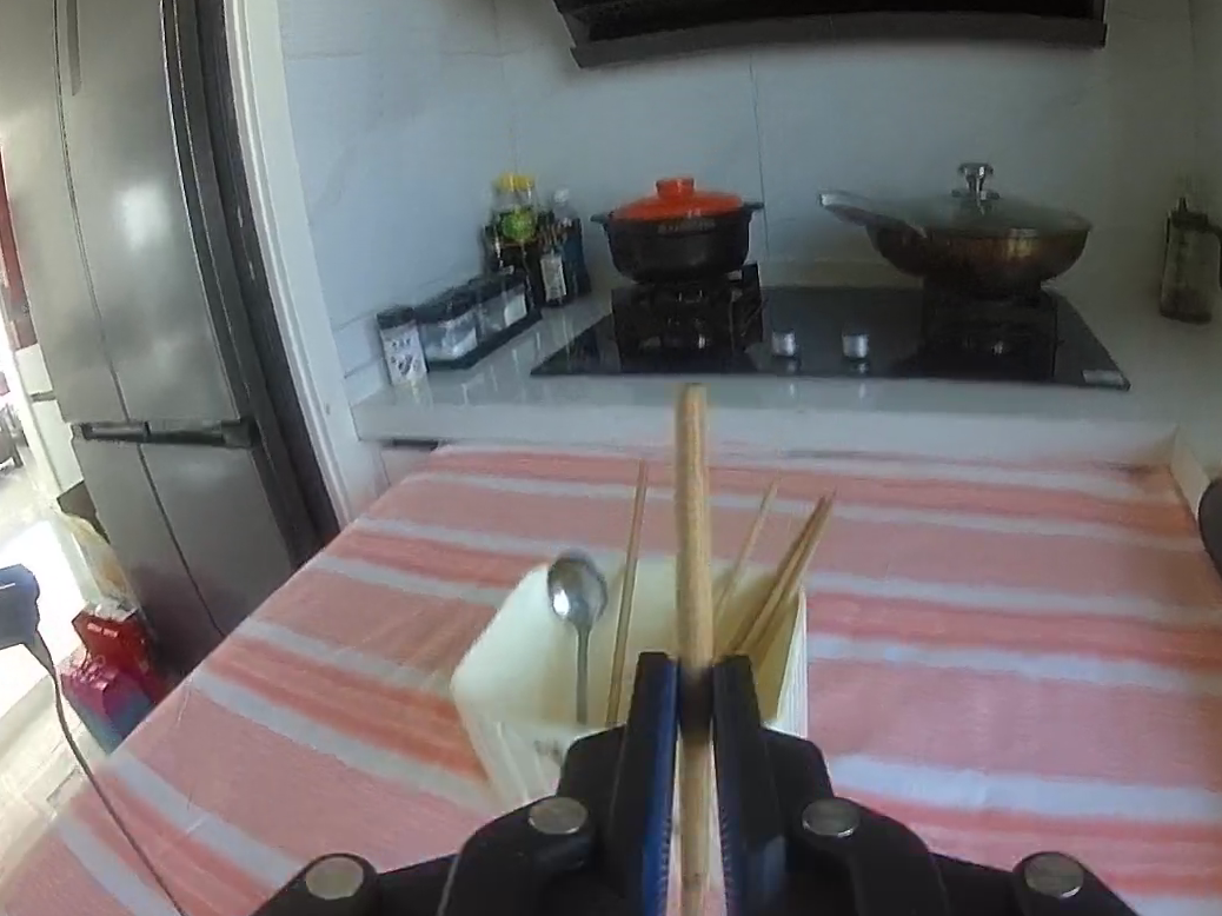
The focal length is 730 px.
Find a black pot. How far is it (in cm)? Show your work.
Position in the image: (711, 243)
Edges: (610, 249), (748, 239)
Size in pixels = √((748 − 610)² + (249 − 239)²) = 138 px
True size ≈ 19.9 cm
Distance from the camera = focal length × true size / size in pixels = 730 × 19.9 / 138 = 105.3 cm
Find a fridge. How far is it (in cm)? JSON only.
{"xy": [174, 386], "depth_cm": 98.1}
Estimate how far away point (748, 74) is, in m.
1.12
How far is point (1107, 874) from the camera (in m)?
0.30
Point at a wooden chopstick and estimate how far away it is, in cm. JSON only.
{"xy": [691, 413], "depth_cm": 15.0}
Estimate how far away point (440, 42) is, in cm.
102.4
